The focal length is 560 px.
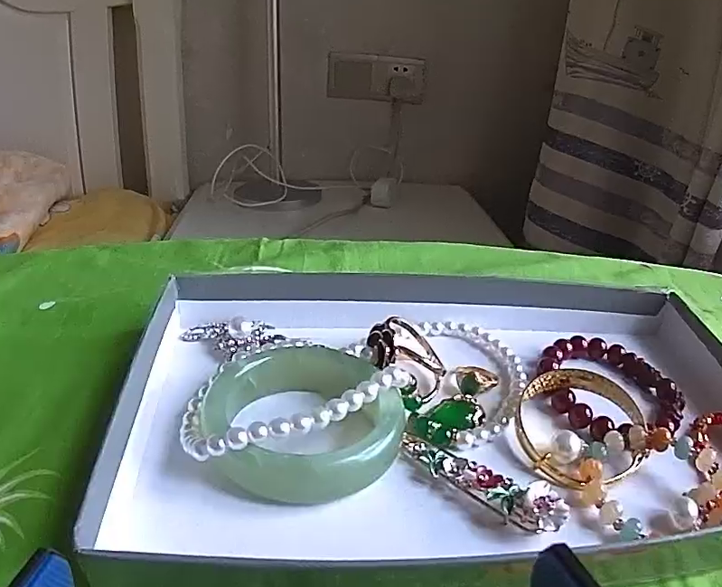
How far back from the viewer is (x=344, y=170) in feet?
3.42

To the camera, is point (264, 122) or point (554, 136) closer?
point (554, 136)

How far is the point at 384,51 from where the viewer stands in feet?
3.14

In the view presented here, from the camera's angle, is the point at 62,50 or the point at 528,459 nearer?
the point at 528,459

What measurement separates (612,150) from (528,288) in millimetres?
545

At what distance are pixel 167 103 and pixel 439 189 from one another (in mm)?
517

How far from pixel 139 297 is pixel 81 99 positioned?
30.70 inches

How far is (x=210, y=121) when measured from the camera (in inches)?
38.41

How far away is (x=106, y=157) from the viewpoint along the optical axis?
3.111ft

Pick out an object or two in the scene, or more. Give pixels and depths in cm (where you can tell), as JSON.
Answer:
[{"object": "smooth pale-green jade bangle", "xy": [305, 472]}, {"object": "shallow grey cardboard tray", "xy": [305, 581], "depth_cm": 13.4}, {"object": "white pearl strand", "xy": [296, 427]}]

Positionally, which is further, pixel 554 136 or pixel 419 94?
pixel 419 94

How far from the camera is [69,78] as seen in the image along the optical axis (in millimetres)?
867

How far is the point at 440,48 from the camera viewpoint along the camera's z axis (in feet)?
3.15

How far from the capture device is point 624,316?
306 mm

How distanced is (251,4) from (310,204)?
1.288 feet

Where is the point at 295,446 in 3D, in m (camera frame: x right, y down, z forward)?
(-0.024, 0.056, 0.198)

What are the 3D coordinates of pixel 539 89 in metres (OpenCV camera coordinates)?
(0.349, -0.408, 1.004)

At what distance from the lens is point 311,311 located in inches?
11.23
